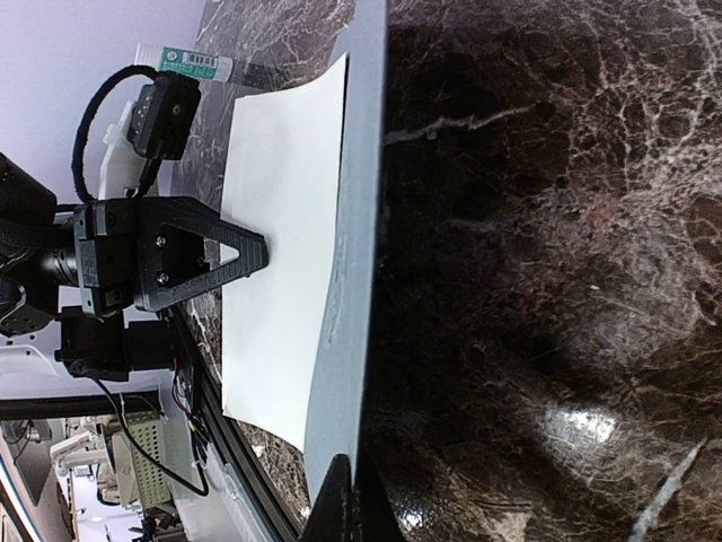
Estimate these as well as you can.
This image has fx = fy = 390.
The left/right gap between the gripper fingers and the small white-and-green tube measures 14 centimeters to the left.
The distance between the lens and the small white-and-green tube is 29 centimeters.
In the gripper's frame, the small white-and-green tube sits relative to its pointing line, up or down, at 13 centimeters up.
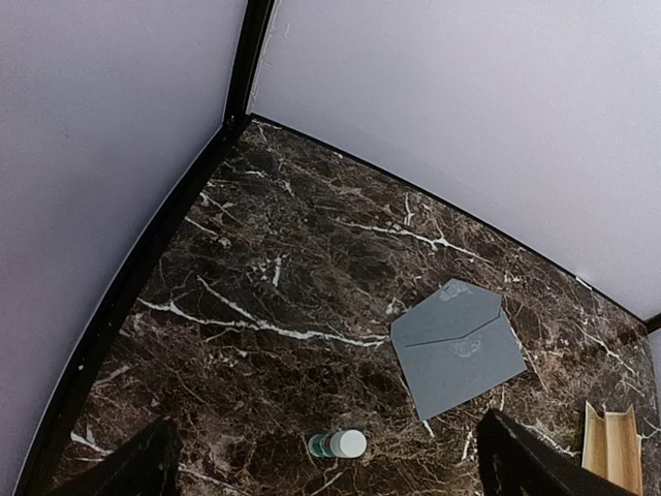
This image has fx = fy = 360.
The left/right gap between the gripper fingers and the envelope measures 17 centimeters to the right.
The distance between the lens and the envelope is 44 centimeters.
